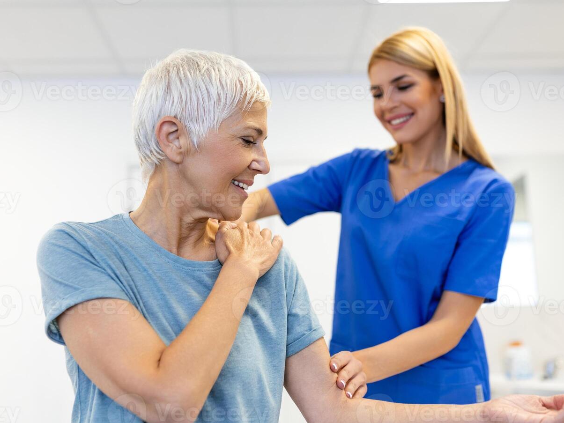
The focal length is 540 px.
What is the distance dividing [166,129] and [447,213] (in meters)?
0.73

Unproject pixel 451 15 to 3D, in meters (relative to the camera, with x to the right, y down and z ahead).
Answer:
(0.78, -0.90, 2.48)

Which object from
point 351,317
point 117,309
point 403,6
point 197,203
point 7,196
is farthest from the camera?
point 7,196

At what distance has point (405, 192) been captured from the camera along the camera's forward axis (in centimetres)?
143

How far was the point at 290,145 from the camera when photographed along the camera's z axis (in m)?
3.05

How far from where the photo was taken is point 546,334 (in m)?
2.83

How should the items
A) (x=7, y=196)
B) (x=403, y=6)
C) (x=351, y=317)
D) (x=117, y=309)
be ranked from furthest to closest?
(x=7, y=196)
(x=403, y=6)
(x=351, y=317)
(x=117, y=309)

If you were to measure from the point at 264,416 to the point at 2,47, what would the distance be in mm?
2499

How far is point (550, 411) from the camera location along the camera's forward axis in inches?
37.3

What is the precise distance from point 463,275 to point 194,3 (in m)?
1.73

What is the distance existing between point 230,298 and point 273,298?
0.64ft

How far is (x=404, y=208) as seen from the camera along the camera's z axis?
138 cm

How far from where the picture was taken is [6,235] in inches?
114

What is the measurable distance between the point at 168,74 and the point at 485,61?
247 cm

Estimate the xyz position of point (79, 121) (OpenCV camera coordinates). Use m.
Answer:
(-1.12, -0.50, 3.01)

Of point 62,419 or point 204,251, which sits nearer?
point 204,251

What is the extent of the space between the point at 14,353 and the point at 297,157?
5.93ft

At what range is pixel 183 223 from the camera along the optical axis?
1.00 m

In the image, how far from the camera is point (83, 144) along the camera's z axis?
2.98 meters

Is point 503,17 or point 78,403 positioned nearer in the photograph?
point 78,403

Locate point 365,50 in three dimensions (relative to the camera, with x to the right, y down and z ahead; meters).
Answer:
(0.43, -0.84, 2.82)

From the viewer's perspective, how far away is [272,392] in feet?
3.18

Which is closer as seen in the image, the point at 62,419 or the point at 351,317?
the point at 351,317
